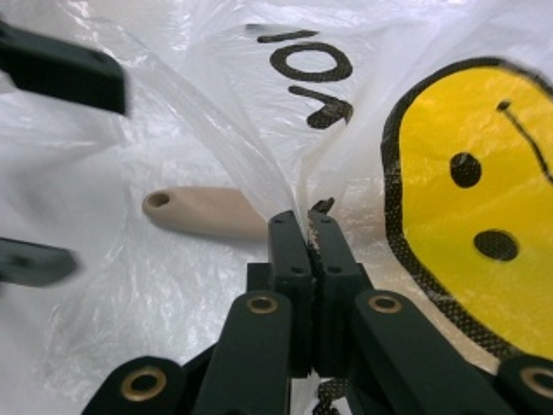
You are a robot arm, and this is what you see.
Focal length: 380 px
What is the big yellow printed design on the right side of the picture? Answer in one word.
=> Smiley
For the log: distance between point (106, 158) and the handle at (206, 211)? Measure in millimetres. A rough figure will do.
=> Approx. 91 millimeters.
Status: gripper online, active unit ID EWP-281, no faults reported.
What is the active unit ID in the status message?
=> EWP-281
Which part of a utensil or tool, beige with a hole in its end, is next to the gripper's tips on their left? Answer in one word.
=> Handle
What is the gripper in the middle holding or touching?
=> A thin plastic bag
